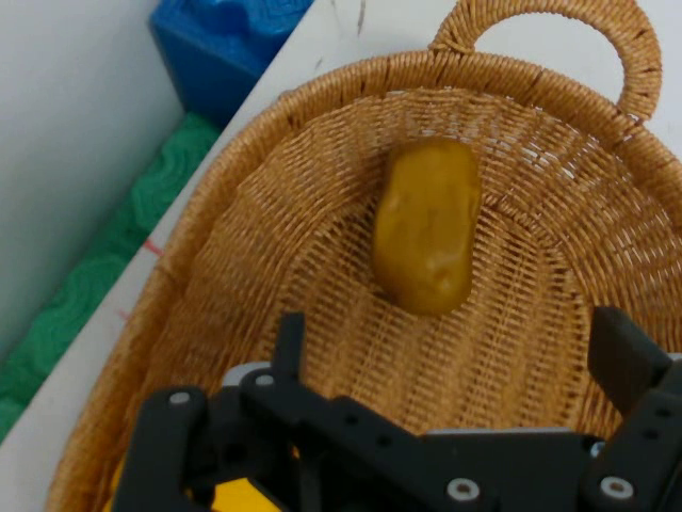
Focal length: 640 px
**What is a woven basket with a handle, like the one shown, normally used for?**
It is normally used for holding or carrying things such as food.

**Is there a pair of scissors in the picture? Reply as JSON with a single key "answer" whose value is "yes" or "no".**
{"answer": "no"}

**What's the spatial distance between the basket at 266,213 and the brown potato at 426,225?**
Close to 3 inches.

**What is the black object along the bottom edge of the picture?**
It is the robot's gripper.

